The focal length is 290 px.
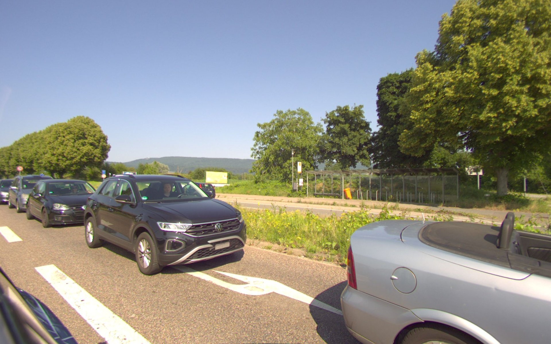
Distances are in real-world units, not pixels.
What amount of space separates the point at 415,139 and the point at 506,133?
16.7 ft

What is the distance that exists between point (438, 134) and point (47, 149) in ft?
251

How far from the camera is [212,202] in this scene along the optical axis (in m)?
5.35

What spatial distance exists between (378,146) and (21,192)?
99.1ft

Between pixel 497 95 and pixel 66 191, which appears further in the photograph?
pixel 497 95

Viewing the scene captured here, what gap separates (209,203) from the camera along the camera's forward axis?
5203 millimetres

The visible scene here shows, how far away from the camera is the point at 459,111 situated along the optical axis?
16.8m

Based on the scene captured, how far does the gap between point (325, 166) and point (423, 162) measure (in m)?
10.0

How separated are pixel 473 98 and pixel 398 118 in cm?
1220

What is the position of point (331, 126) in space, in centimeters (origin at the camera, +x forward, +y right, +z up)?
(3465, 724, 528)

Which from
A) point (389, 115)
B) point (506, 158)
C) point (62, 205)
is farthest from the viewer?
point (389, 115)

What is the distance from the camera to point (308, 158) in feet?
113

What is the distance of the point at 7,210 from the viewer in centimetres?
1369

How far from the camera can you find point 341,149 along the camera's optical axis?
31.4 meters

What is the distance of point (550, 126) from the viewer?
53.1ft

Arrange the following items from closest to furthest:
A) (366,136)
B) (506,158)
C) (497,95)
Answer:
(497,95) < (506,158) < (366,136)

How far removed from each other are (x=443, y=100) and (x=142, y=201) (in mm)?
19111

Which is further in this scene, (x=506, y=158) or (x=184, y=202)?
(x=506, y=158)

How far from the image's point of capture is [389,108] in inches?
1124

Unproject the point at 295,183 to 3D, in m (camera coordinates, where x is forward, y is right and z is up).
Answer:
(32.40, 2.74, -1.35)

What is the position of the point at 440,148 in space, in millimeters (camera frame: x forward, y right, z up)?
(33592, 19832, 2533)

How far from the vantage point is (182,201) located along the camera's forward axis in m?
5.16
